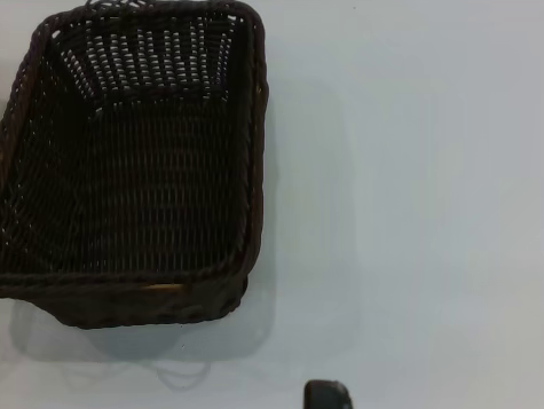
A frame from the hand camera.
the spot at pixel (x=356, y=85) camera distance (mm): 661
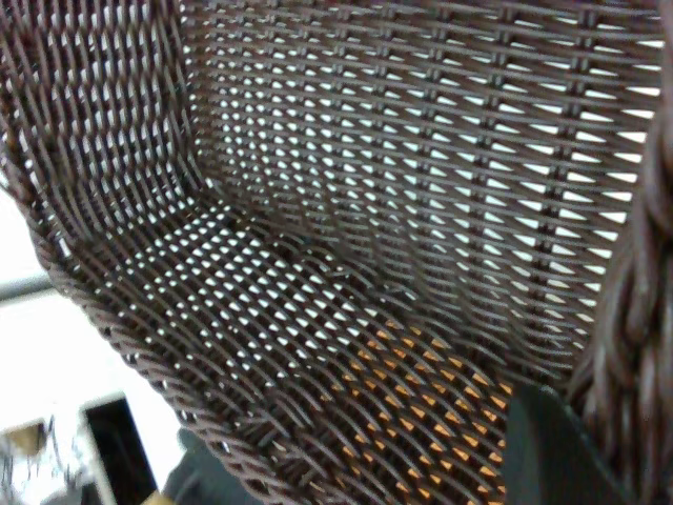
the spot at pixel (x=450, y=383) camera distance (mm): 232
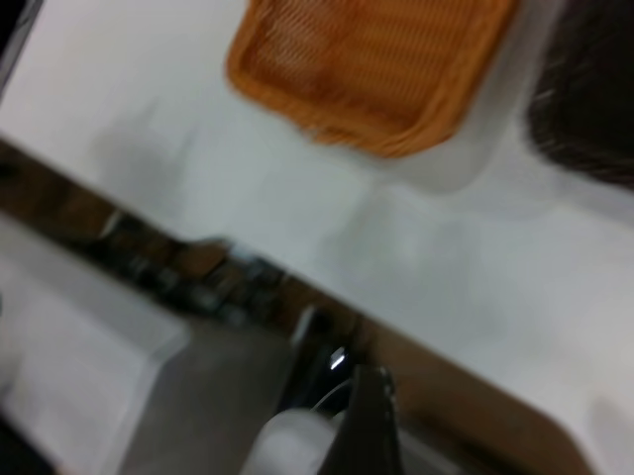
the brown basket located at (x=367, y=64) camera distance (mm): 523
